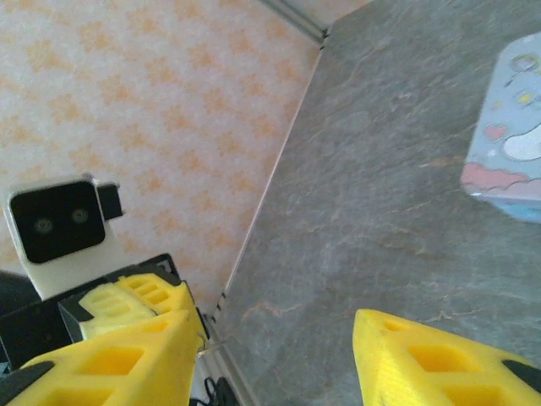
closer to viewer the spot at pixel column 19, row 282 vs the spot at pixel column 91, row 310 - the spot at pixel column 91, row 310
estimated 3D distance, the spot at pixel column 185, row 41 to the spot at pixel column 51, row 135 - 31.6cm
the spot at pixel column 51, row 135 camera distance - 59.7cm
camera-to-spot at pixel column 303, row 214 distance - 55.6cm
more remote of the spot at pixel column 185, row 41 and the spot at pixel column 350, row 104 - the spot at pixel column 185, row 41
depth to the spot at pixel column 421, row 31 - 46.5cm
